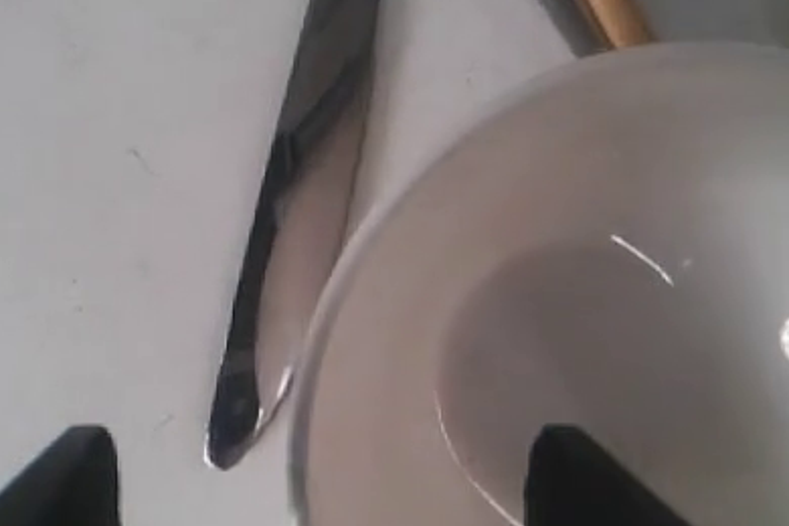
jaw alignment to the knife at 306,156 (centimeters; use signs: + is right and down)	-0.3, -2.0
the knife at 306,156 ahead of fingertips along the gripper's pointing direction (centimeters)	7.8
the white bowl at 660,318 along-axis offset from the jaw tips (centimeters)	6.6
